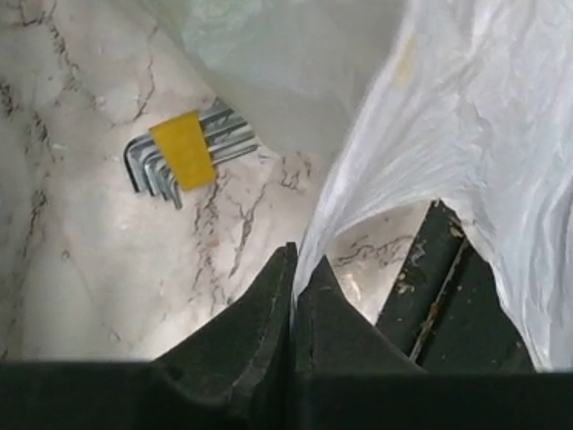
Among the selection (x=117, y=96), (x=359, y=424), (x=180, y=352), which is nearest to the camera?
(x=359, y=424)

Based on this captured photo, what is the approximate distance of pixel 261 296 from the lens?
0.11 meters

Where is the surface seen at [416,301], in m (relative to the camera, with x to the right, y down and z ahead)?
(0.066, 0.043, 0.304)

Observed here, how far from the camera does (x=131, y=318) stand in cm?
29.3

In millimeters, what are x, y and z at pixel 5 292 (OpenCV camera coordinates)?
(-130, 35, 288)

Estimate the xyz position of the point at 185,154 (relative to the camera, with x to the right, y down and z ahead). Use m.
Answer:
(-0.047, -0.029, 0.288)

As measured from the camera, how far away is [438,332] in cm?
30.6

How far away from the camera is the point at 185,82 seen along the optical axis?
0.29 m

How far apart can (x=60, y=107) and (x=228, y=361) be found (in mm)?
234

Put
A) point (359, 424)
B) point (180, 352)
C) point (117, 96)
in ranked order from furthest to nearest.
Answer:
point (117, 96) > point (180, 352) > point (359, 424)

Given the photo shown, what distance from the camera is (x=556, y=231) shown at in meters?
0.19

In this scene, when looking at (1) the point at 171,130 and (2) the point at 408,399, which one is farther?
(1) the point at 171,130

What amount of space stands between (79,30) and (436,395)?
0.29 meters

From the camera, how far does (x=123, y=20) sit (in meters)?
0.28

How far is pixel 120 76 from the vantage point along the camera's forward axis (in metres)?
0.28

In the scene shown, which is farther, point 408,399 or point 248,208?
point 248,208

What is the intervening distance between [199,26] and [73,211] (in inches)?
4.27

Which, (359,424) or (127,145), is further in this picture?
(127,145)

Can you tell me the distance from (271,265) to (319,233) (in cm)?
1.3

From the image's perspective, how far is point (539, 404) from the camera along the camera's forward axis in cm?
3.1

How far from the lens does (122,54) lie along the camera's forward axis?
0.28 m

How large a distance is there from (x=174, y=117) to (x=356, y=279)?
0.12 metres

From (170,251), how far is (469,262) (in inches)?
5.86
